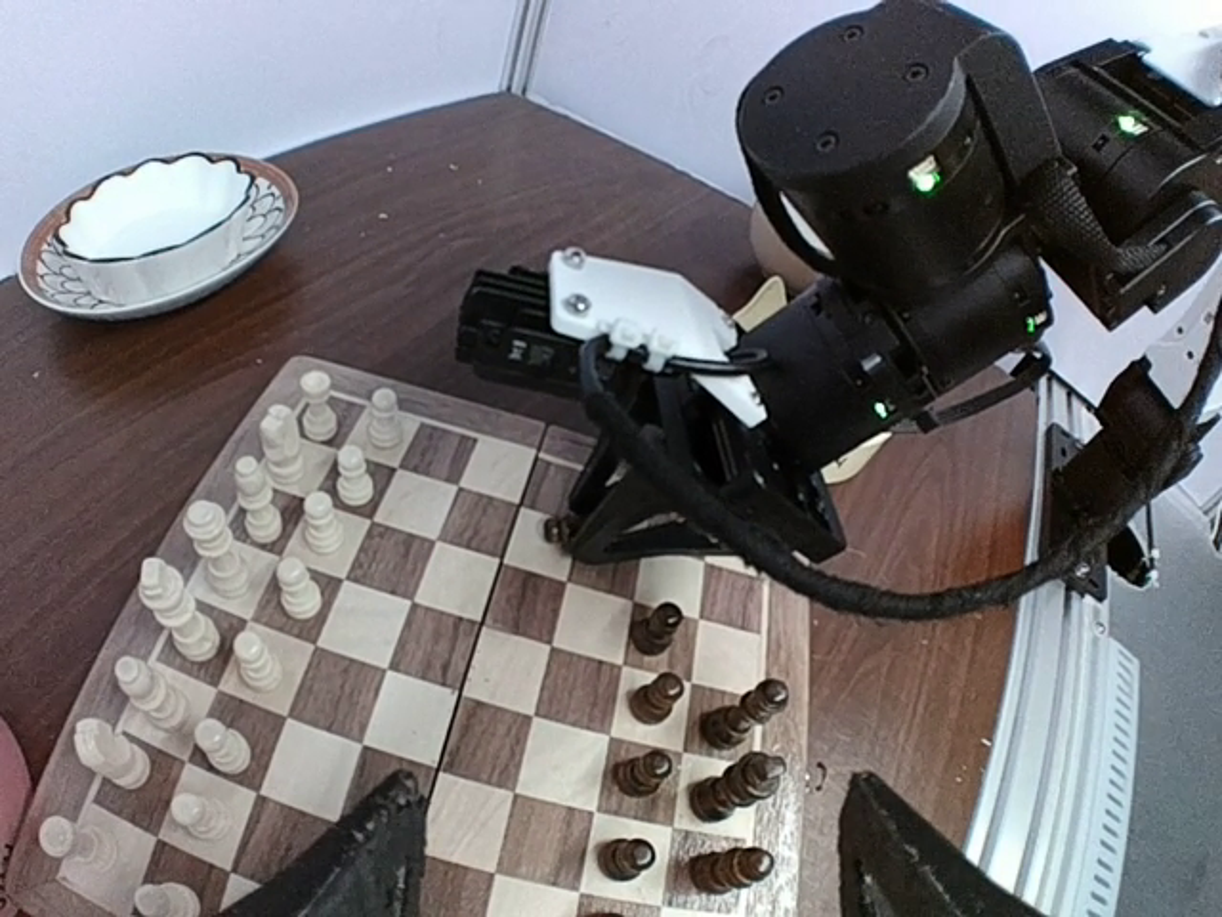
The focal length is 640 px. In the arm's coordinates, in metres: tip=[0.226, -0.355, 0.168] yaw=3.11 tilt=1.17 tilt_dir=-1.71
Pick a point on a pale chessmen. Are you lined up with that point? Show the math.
Pale chessmen: at (319, 421)
Spot straight below the gripper: (535, 883)
Offset right in the image ≈ -0.120 m
Offset up in the image ≈ 0.176 m
Image right, in the arm's axes = (cos(yaw), sin(yaw)) = (cos(3.11), sin(3.11)) = (-1.000, 0.032)
Image up, in the arm's axes = (-sin(yaw), cos(yaw)) = (-0.032, -1.000)
Move = offset right × image right + offset up × image up = -0.120 × (-1.000, 0.032) + 0.176 × (-0.032, -1.000) = (0.114, -0.180) m
New position = tip + move = (0.226, -0.355) + (0.114, -0.180) = (0.340, -0.535) m
Length of the move = √(0.114² + (-0.180)²) = 0.213 m
Lined up (within 0.02 m)? 0.213 ≥ 0.02, so no
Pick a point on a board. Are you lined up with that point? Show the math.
Board: at (464, 658)
Spot straight below the gripper: (535, 883)
Offset right in the image ≈ -0.034 m
Offset up in the image ≈ 0.081 m
Image right, in the arm's axes = (cos(yaw), sin(yaw)) = (cos(3.11), sin(3.11)) = (-1.000, 0.032)
Image up, in the arm's axes = (-sin(yaw), cos(yaw)) = (-0.032, -1.000)
Move = offset right × image right + offset up × image up = -0.034 × (-1.000, 0.032) + 0.081 × (-0.032, -1.000) = (0.031, -0.082) m
New position = tip + move = (0.226, -0.355) + (0.031, -0.082) = (0.257, -0.437) m
Length of the move = √(0.031² + (-0.082)²) = 0.088 m
Lined up (within 0.02 m)? 0.088 ≥ 0.02, so no
